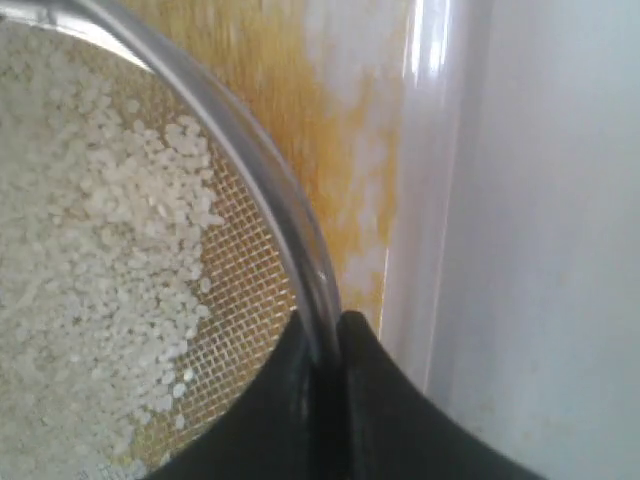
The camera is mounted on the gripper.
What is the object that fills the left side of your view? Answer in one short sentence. It is a mesh strainer with a shiny metal rim.
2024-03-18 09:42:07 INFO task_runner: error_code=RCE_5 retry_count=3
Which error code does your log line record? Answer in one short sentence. The error code recorded is RCE_5.
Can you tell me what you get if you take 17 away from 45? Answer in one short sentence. Taking 17 away from 45 leaves 28.
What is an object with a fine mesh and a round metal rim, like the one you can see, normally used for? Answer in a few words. Straining or sifting food.
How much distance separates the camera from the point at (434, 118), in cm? 15.7 centimetres
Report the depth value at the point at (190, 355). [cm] 15.1 centimetres
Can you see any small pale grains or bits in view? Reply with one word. Yes
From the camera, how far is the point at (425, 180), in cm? 16.1 centimetres
